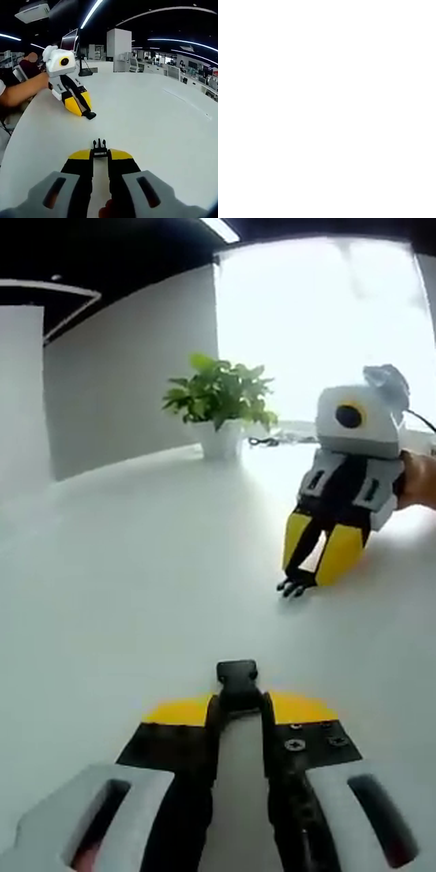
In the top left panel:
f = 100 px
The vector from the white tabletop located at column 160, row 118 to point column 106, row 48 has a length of 578.6 cm.
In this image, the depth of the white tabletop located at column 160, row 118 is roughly 21.8 cm.
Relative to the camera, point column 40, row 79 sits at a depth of 25.6 cm.
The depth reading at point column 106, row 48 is 480.5 cm.
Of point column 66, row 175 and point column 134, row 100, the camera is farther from point column 134, row 100.
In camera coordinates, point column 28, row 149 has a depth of 11.6 cm.
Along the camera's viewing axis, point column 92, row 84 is 42.4 cm out.
